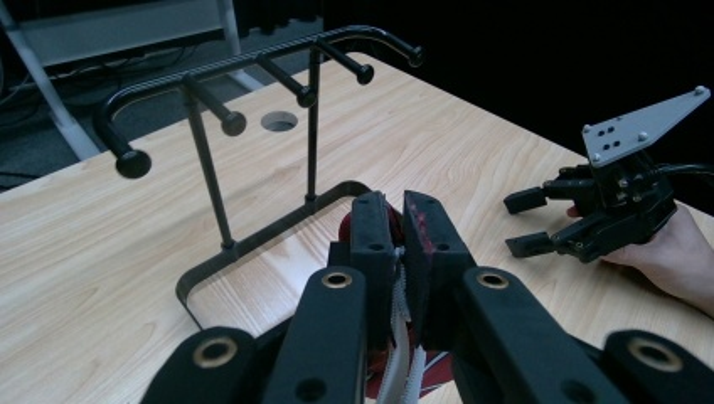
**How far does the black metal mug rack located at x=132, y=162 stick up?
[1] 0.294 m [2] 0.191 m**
[2] 0.191 m

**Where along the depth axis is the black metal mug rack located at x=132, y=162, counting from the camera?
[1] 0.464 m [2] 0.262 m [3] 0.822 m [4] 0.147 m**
[4] 0.147 m

